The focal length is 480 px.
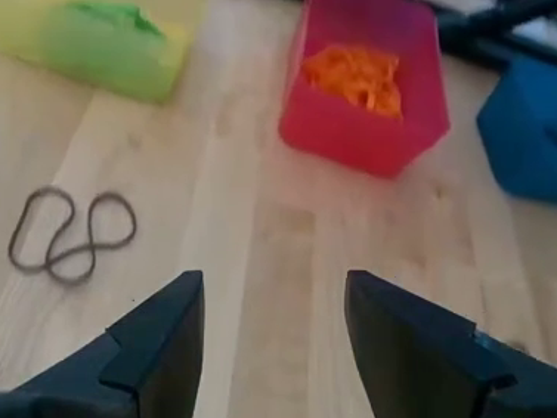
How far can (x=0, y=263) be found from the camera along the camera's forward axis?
26.6 centimetres

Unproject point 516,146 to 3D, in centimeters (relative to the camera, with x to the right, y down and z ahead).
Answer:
(21.3, -5.6, 45.3)

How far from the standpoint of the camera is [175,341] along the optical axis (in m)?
0.07

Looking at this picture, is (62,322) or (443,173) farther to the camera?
(443,173)

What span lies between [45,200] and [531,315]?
0.37 meters

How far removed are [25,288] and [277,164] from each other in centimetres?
20.7

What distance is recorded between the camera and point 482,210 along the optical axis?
443 mm

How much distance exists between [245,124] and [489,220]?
0.23m

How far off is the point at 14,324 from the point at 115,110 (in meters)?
0.18

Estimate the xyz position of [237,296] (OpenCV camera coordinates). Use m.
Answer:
(-0.028, 0.057, 0.310)

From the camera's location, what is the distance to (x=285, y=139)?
0.40 metres

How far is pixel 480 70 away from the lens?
1.929 ft

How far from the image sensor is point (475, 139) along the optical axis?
1.647ft

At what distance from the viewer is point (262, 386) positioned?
0.925 ft

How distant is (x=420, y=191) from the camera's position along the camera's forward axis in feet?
1.41

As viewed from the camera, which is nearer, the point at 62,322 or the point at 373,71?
the point at 62,322

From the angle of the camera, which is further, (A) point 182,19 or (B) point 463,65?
(B) point 463,65

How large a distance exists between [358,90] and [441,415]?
15.40 inches

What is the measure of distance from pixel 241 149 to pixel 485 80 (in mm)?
345

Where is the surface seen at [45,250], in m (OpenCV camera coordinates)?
(-0.143, 0.025, 0.280)

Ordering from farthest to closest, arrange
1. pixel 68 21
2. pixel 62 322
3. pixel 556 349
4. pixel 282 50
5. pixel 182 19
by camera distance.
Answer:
pixel 282 50 > pixel 182 19 > pixel 556 349 > pixel 68 21 > pixel 62 322

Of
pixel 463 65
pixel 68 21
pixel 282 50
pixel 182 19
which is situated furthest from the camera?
pixel 463 65

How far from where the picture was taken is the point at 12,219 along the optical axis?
283mm
